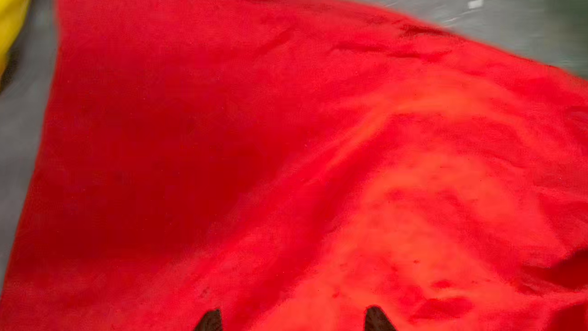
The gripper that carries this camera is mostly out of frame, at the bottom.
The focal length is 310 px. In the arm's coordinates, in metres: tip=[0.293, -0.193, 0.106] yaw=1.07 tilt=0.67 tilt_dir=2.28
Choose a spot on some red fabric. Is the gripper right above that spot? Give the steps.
Red fabric: at (301, 159)
Going straight down, the gripper lands at: (247, 267)
Error right in the image ≈ 0.034 m
Error up in the image ≈ 0.062 m
Image right, in the arm's axes = (cos(yaw), sin(yaw)) = (cos(1.07), sin(1.07)) = (0.480, 0.877)
Image up, in the arm's axes = (-sin(yaw), cos(yaw)) = (-0.877, 0.480)
Move = error right × image right + error up × image up = 0.034 × (0.480, 0.877) + 0.062 × (-0.877, 0.480) = (-0.038, 0.060) m
Target = tip + move = (0.293, -0.193) + (-0.038, 0.060) = (0.255, -0.133) m
Length of the move = √((-0.038)² + 0.060²) = 0.071 m
Lined up (within 0.02 m)? 0.071 ≥ 0.02, so no
